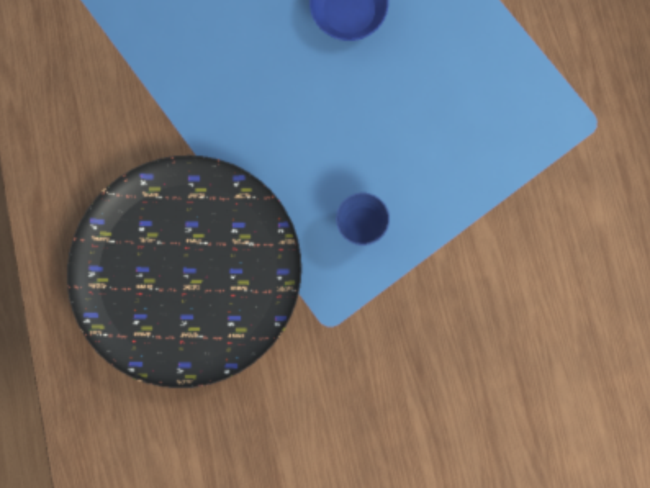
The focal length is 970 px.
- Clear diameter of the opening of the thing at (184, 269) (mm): 247
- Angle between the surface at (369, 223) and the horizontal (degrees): 1
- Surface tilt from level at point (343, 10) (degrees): 0
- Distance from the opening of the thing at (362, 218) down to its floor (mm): 37
